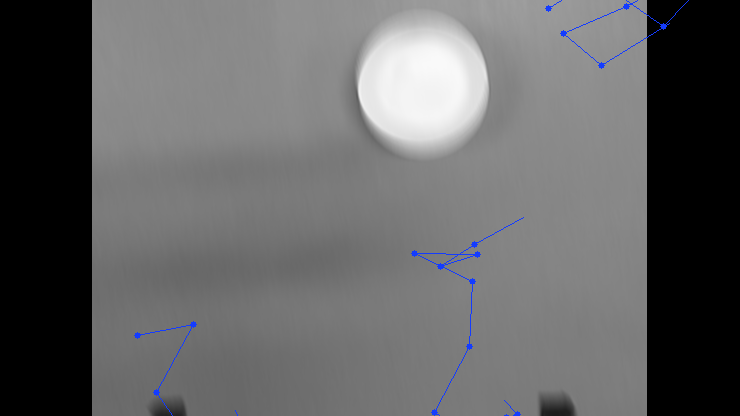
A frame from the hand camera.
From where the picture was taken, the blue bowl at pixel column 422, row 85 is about 58 cm away.
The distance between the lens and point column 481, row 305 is 63 cm.
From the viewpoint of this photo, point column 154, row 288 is 66 cm away.
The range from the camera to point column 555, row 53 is 57 cm.
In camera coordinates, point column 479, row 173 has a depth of 60 cm.
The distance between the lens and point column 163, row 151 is 62 cm.
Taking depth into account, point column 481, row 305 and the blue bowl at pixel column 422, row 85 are 24 cm apart.
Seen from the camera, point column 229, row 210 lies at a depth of 63 cm.
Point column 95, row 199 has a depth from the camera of 64 cm.
